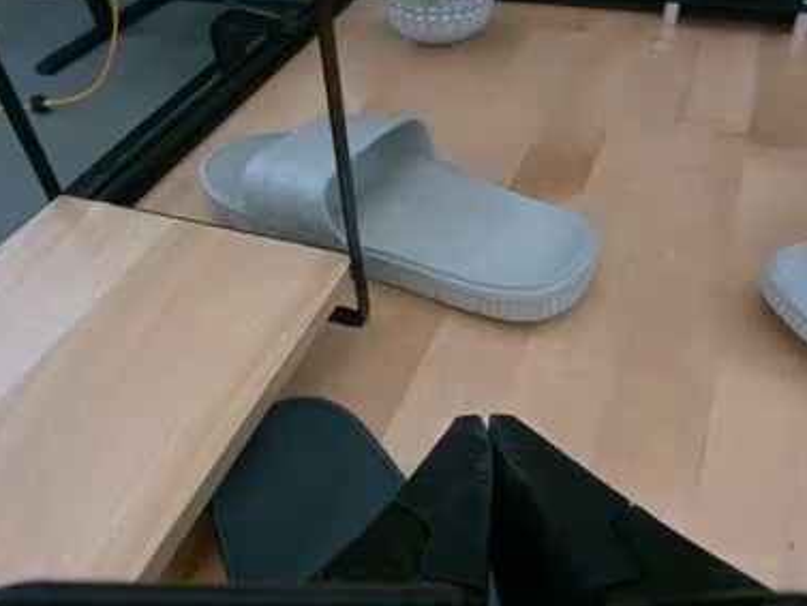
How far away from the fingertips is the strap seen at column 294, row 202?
30.0 centimeters.
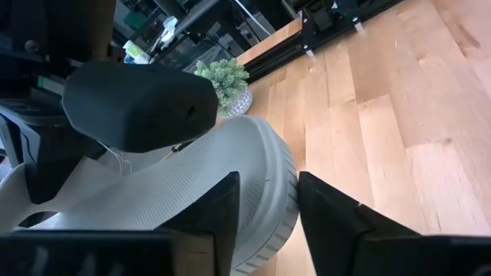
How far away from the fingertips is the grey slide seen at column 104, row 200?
13.0 centimeters.
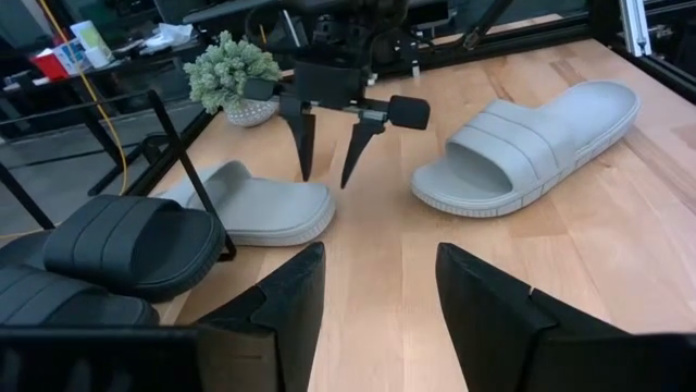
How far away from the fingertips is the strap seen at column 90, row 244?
27.2 centimeters.
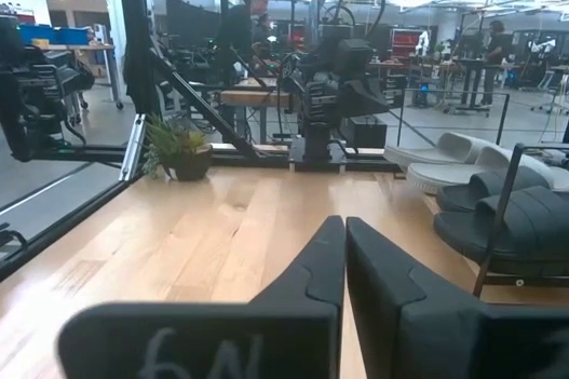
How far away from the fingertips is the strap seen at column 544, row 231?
31.3 centimeters.
